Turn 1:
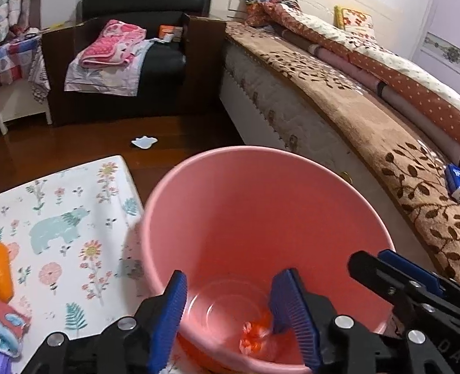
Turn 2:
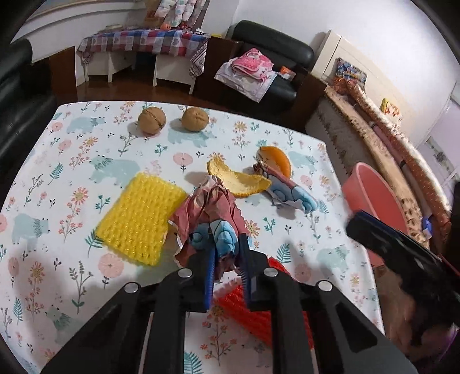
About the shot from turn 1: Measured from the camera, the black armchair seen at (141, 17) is 121.0 centimeters away.
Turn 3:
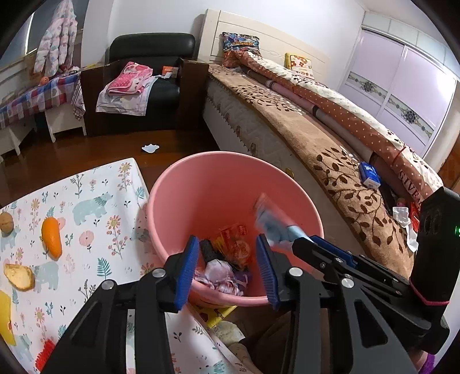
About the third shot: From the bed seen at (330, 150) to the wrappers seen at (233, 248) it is 39.4 centimeters.
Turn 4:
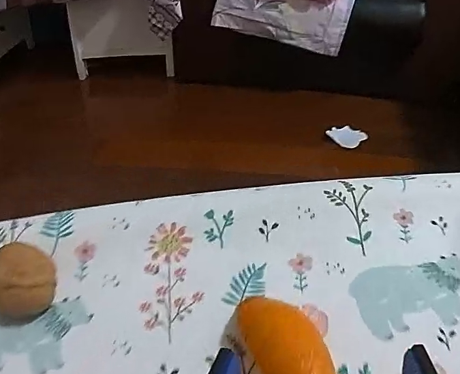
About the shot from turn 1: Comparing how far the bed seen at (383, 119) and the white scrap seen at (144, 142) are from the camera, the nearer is the bed.
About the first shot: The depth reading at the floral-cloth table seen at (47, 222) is 19.6 centimeters.
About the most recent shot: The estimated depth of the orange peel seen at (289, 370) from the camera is 13.6 centimeters.
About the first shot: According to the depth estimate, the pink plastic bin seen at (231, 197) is 28.4 centimeters from the camera.
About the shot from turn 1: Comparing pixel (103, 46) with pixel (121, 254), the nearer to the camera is pixel (121, 254).
